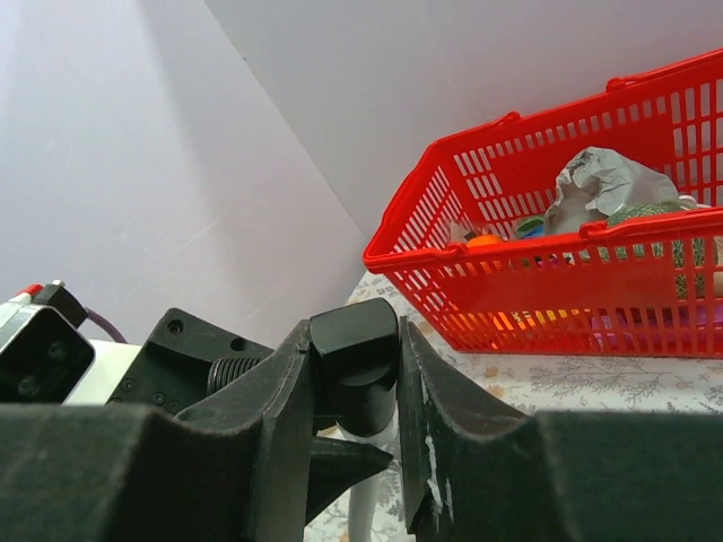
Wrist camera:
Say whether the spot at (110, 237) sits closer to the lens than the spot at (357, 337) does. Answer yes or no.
No

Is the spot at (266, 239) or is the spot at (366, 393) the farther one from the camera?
The spot at (266, 239)

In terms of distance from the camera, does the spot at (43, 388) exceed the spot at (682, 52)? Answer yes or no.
No

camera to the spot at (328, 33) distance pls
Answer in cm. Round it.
77 centimetres

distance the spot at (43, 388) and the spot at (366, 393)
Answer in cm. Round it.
15 centimetres

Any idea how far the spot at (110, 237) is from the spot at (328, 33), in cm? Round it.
50 centimetres

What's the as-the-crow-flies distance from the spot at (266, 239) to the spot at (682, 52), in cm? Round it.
74 centimetres

